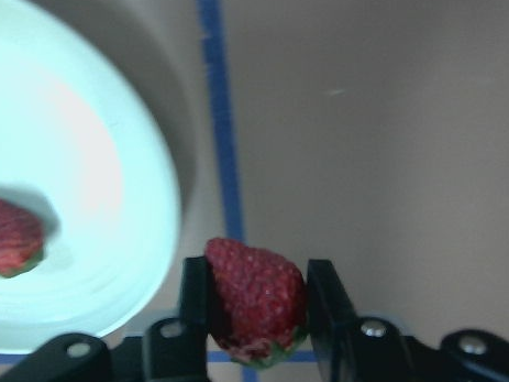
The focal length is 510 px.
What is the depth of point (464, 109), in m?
0.219
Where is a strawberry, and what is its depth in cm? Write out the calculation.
Location: (258, 323)
Edge pixels: (253, 248), (263, 368)
Size in pixels = sqrt((263 - 253)^2 + (368 - 248)^2) = 120 px
True size: about 3.3 cm
Depth = focal length * true size / size in pixels = 510 * 3.3 / 120 = 14.0 cm
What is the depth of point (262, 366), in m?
0.142
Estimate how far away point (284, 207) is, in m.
0.249
